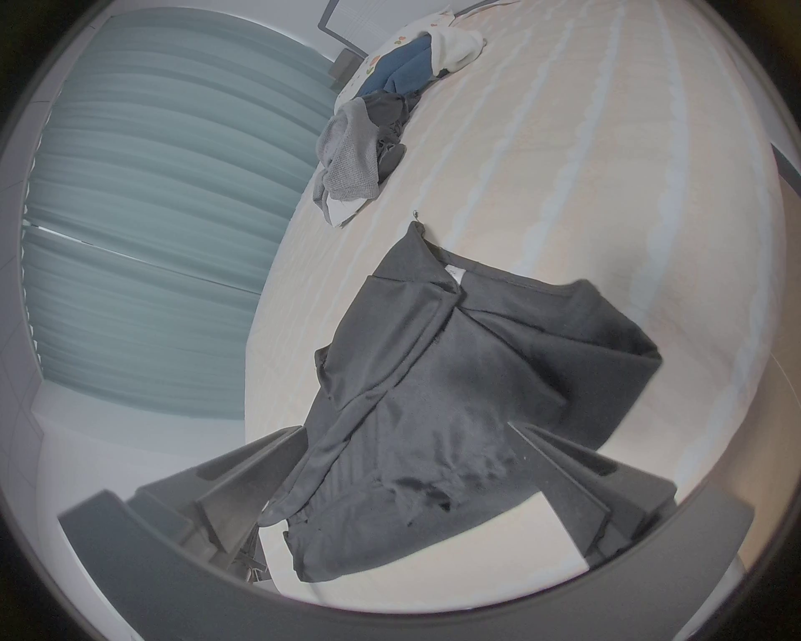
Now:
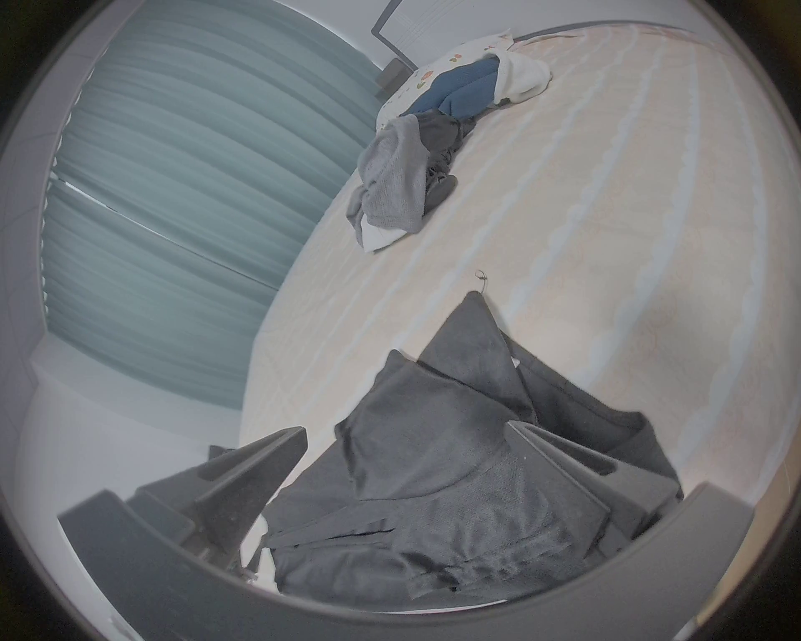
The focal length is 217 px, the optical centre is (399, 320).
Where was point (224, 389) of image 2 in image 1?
[225, 401]
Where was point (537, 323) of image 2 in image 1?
[476, 237]
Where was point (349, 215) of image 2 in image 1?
[316, 199]
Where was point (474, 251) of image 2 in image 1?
[422, 199]
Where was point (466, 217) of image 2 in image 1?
[414, 174]
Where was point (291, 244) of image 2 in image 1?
[268, 245]
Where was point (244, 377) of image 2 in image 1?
[243, 386]
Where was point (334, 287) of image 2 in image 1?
[311, 267]
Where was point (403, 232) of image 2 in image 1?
[363, 200]
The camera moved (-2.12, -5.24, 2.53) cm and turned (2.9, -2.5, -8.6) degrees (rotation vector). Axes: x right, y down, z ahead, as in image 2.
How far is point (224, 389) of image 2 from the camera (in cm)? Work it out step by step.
Same point in image 1: (225, 401)
Lens distortion: too large to triangulate
Depth by eye ≈ 189.2 cm
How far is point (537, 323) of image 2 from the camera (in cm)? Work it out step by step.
Same point in image 1: (476, 237)
Lens distortion: too large to triangulate
Depth by eye ≈ 14.5 cm
